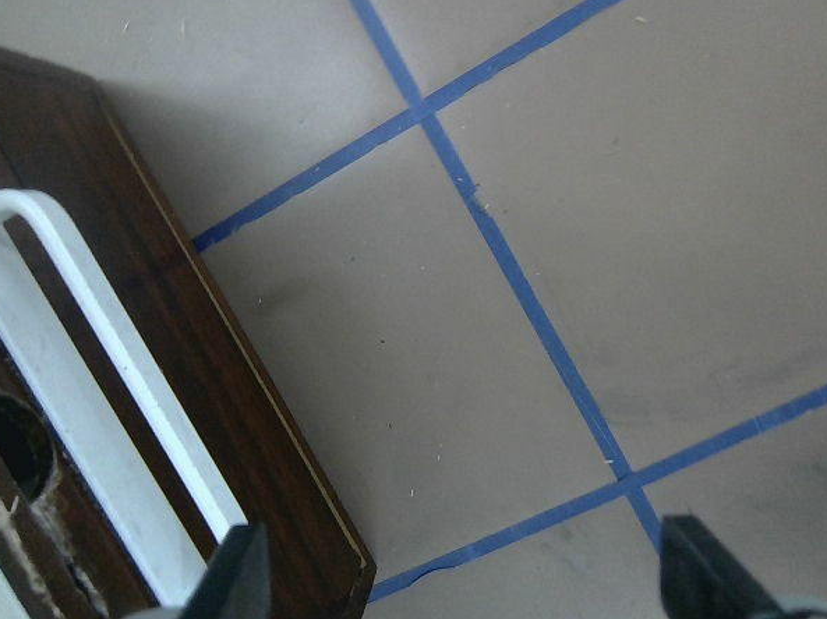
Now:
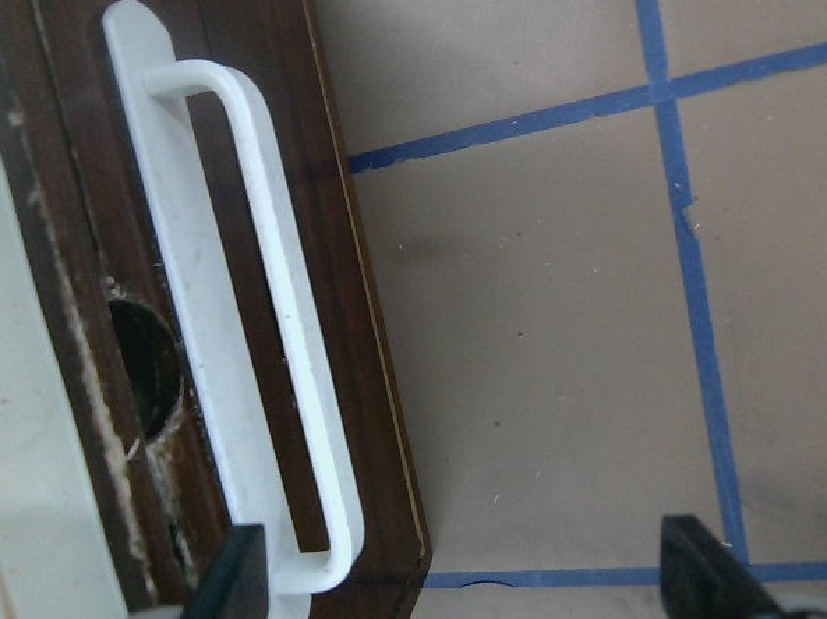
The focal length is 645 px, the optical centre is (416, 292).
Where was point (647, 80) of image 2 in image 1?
[407, 105]
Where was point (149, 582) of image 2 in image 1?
[56, 609]
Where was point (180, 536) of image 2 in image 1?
[79, 570]
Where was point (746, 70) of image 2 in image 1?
[478, 74]
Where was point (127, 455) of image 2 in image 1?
[10, 510]
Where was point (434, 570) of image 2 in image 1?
[381, 579]
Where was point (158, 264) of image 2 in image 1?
[7, 358]
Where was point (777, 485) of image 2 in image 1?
[628, 396]
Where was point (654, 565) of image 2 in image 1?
[560, 501]
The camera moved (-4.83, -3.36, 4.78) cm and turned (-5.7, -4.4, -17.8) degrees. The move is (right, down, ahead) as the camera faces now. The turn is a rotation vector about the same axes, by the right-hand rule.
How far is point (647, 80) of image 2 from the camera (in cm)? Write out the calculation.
Same point in image 1: (407, 105)
Lens distortion: small
Corrected for the turn = (407, 105) rotated by (5.7, 4.4, 17.8) degrees = (527, 47)
Disparity in x = 527 - 647 = -120 px
Pixels from centre = 527 - 416 = 111 px
Depth = (focal length · move right - pixels from centre · move ahead) / disparity = (645 · (-4.83) - 111 · 4.78) / (-120) = (-3115.35 - 530.58) / (-120) = -3645.93 / (-120) = 30.4 cm
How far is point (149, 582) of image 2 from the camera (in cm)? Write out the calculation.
Same point in image 1: (56, 609)
Lens distortion: small
Corrected for the turn = (56, 609) rotated by (5.7, 4.4, 17.8) degrees = (65, 416)
Disparity in y = 416 - 582 = -166 px
Pixels from centre = 416 - 292 = 124 px
Depth = (focal length · move down - pixels from centre · move ahead) / disparity = (645 · (-3.36) - 124 · 4.78) / (-166) = (-2167.2 - 592.72) / (-166) = -2759.92 / (-166) = 16.6 cm
